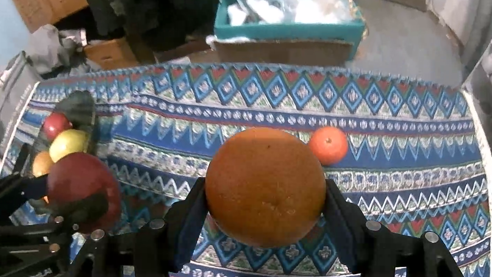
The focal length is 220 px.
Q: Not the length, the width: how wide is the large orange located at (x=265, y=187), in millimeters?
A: 57 millimeters
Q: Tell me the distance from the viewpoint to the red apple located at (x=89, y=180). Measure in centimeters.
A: 12.1 centimeters
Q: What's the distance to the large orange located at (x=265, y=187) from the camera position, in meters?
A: 0.087 meters
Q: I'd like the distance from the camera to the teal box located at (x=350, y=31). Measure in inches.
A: 17.2 inches
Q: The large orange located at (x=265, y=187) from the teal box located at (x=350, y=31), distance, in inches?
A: 18.7 inches
